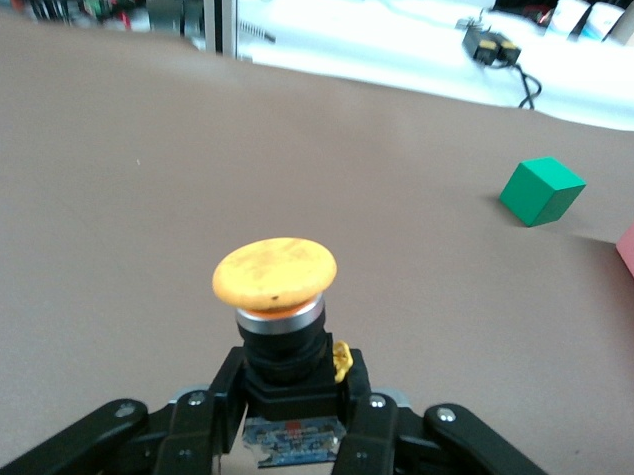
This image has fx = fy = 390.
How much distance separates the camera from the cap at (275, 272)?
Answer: roughly 11.2 centimeters
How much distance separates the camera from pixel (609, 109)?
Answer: roughly 71.1 centimeters
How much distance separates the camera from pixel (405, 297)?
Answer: roughly 30.8 centimeters
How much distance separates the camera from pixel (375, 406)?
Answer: roughly 11.5 centimeters
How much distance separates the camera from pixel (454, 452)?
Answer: roughly 9.6 centimeters
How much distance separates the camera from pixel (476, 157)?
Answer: roughly 48.2 centimeters
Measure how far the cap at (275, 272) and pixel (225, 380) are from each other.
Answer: roughly 4.8 centimeters
